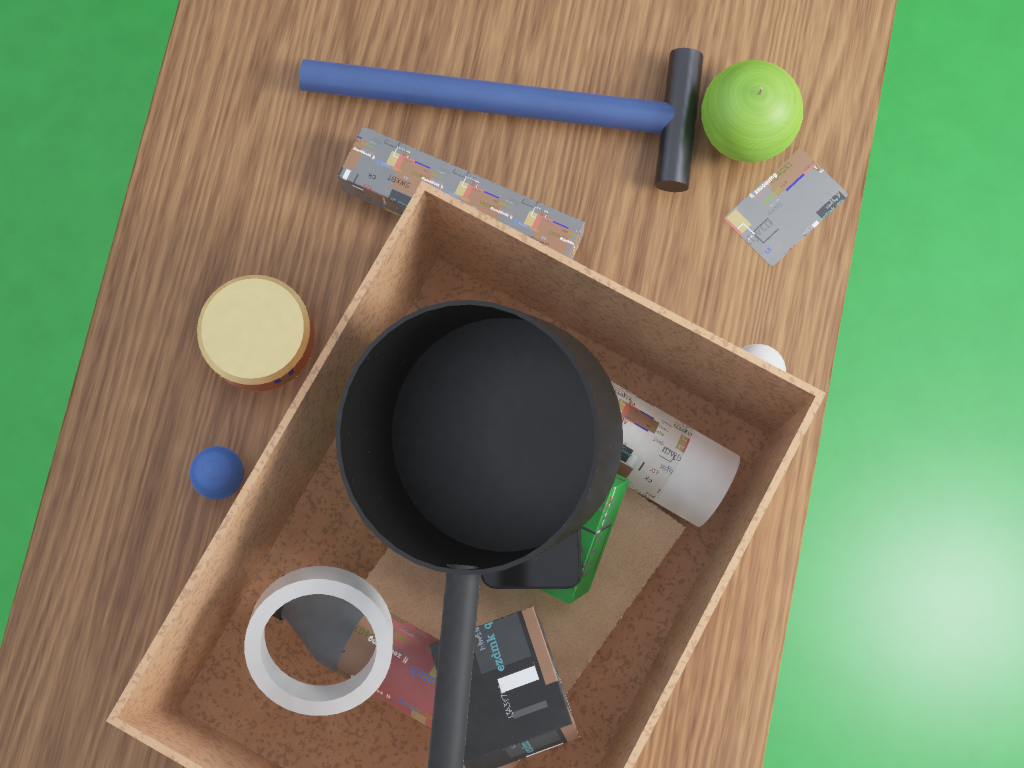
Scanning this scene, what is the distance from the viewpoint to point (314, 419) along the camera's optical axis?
98.8 centimetres

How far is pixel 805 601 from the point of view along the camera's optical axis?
1927 mm

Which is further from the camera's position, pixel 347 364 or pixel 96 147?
pixel 96 147

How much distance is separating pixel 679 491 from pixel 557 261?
195 mm

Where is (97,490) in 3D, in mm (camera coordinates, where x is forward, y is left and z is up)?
(1085, 315, -81)

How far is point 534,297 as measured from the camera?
1070mm

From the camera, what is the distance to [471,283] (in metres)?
1.111

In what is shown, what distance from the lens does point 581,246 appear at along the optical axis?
3.674 ft

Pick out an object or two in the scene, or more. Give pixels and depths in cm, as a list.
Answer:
- box (513, 693): 91.8 cm
- can (256, 333): 107.2 cm

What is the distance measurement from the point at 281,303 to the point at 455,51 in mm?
255

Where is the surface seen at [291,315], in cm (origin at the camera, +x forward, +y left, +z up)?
(107.4, 16.6, 5.1)

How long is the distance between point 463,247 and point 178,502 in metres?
0.291

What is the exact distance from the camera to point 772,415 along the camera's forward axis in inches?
40.53

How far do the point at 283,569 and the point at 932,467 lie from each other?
1.163 meters

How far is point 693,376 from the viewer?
1.043 meters

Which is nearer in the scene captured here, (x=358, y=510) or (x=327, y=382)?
(x=358, y=510)

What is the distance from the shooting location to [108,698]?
1.056m
